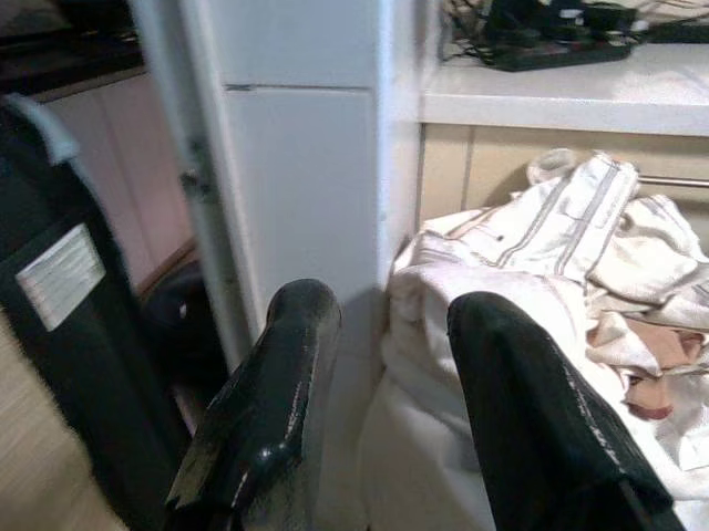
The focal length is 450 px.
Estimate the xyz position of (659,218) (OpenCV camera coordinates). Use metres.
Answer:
(0.286, -0.045, 0.427)

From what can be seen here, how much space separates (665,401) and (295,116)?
1.098 ft

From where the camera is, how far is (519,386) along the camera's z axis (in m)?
0.069

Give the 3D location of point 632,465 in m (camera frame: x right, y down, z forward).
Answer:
(0.035, 0.026, 0.058)

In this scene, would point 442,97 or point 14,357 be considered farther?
point 442,97

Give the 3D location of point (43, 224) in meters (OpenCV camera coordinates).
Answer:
(-0.187, -0.025, 0.266)

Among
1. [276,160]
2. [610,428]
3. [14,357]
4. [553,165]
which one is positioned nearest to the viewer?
[610,428]

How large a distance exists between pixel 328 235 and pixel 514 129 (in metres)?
0.274

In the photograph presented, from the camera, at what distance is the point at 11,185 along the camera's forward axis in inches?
9.69

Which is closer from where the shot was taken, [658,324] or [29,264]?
[29,264]

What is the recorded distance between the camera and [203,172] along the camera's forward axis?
393 mm

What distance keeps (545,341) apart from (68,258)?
30.0cm

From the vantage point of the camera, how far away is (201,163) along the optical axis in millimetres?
388

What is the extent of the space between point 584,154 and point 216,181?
0.392 metres

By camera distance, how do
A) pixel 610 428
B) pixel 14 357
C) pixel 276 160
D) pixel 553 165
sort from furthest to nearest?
pixel 553 165 > pixel 276 160 > pixel 14 357 > pixel 610 428

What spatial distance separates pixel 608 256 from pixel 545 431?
1.401 feet

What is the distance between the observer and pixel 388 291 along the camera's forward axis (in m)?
0.412

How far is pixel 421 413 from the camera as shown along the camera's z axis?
348 mm

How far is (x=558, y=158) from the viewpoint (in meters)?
0.480

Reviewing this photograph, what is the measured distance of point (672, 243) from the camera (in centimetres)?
41.7

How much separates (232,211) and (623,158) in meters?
0.418

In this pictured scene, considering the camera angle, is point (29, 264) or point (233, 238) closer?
point (29, 264)

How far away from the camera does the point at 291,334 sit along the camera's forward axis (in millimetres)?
77
